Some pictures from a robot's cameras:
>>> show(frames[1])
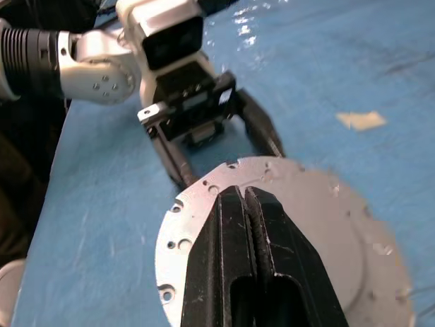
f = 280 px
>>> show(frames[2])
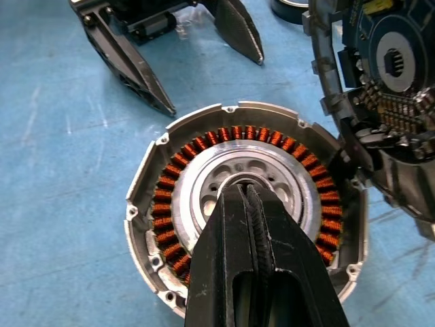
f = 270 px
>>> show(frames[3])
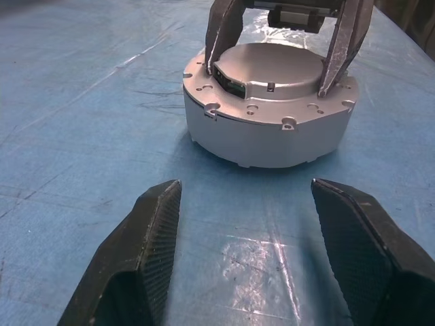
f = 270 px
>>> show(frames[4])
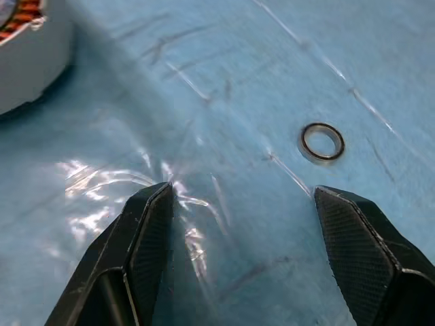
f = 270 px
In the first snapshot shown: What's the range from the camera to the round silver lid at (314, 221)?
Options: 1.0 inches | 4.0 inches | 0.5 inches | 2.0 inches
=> 4.0 inches
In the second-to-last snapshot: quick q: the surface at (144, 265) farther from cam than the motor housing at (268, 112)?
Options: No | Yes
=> No
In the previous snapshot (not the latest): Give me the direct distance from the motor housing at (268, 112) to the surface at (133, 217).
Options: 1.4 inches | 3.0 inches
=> 3.0 inches
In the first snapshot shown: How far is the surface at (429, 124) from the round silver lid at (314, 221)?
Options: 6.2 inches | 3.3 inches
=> 6.2 inches
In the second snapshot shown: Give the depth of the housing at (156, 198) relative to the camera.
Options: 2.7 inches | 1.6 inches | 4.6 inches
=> 4.6 inches
